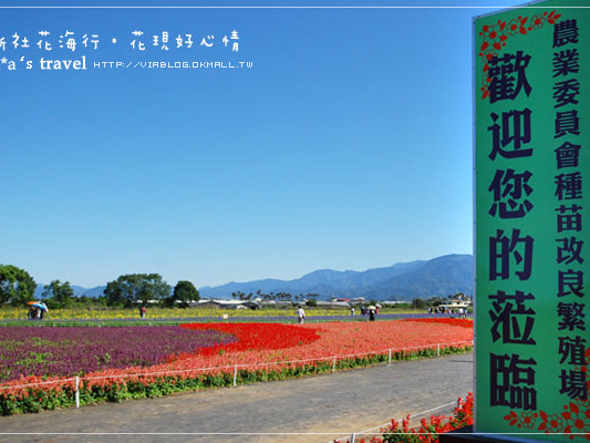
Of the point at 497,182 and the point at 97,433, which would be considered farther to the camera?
the point at 97,433

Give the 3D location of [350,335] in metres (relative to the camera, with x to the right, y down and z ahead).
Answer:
(2.51, 5.15, 27.07)

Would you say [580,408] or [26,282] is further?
[26,282]

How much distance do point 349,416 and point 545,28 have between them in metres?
8.15

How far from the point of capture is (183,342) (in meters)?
21.8

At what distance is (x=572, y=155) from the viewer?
20.8 ft

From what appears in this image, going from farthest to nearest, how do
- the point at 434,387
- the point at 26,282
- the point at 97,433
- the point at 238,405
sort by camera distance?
the point at 26,282, the point at 434,387, the point at 238,405, the point at 97,433

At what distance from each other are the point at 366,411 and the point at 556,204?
7.53 m

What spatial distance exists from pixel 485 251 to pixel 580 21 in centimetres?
271

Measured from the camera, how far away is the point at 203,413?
472 inches

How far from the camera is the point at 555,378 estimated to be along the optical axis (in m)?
6.31

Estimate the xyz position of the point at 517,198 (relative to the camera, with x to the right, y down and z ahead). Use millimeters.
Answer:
(2473, -252, 6648)

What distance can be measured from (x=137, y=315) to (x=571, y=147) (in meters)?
52.6

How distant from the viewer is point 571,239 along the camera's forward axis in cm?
623

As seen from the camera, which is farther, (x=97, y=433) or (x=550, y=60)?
(x=97, y=433)

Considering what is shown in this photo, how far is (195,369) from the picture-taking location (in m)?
15.0

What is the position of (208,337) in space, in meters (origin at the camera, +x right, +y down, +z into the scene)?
(-3.51, 4.70, 24.25)

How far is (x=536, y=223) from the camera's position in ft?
21.3

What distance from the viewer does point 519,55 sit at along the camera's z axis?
6.93m

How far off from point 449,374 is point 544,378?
12.9 metres

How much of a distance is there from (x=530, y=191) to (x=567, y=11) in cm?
203

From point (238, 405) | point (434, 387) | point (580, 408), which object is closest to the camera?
point (580, 408)

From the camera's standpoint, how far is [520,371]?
256 inches
